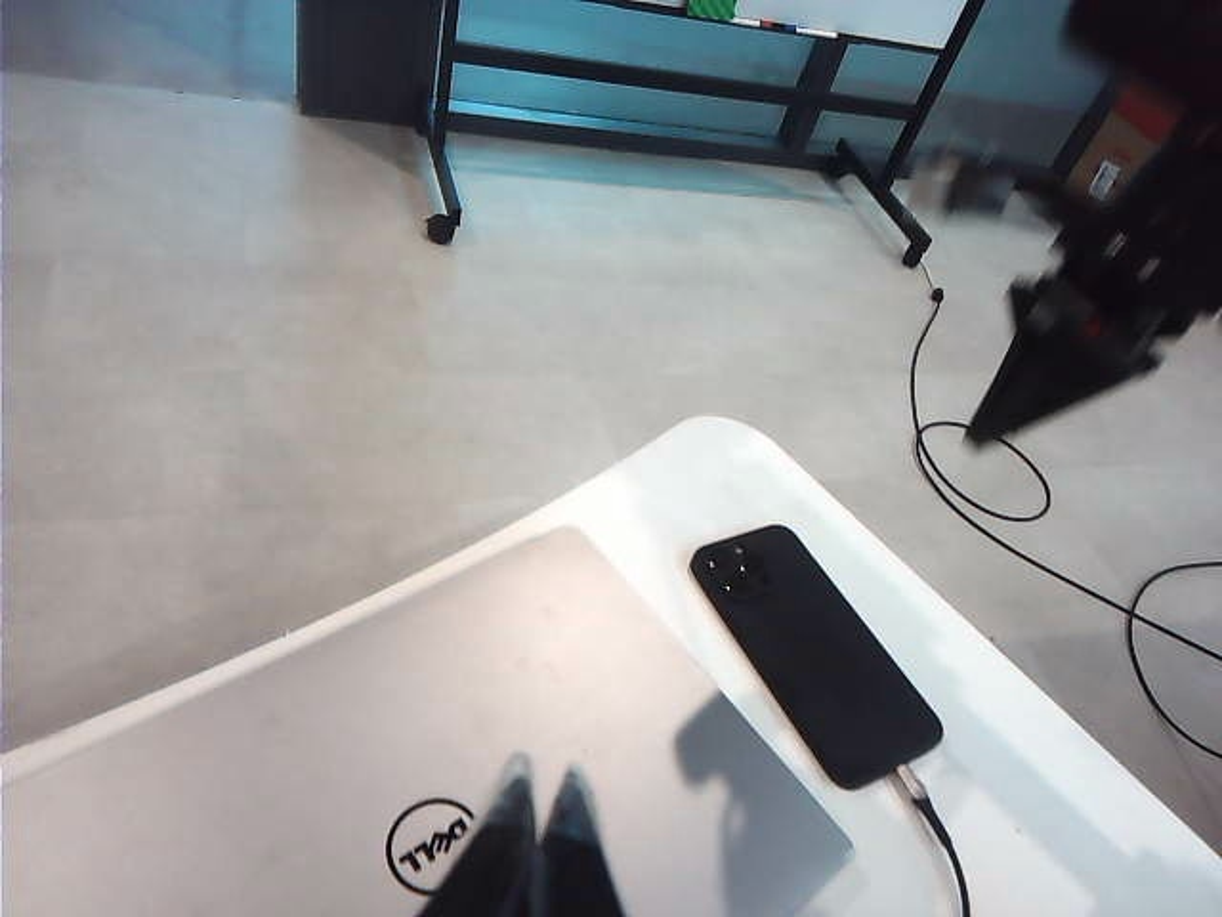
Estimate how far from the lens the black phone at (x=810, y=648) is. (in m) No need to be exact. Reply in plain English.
Measured from the camera, the black phone at (x=810, y=648) is 0.49 meters away.
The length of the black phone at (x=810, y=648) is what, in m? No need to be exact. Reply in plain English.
A ruler laid along the black phone at (x=810, y=648) would read about 0.16 meters.
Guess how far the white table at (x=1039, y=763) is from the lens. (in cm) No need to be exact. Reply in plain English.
The camera is separated from the white table at (x=1039, y=763) by 50 centimeters.
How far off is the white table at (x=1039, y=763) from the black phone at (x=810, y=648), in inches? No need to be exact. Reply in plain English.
The straight-line distance between the black phone at (x=810, y=648) and the white table at (x=1039, y=763) is 6 inches.
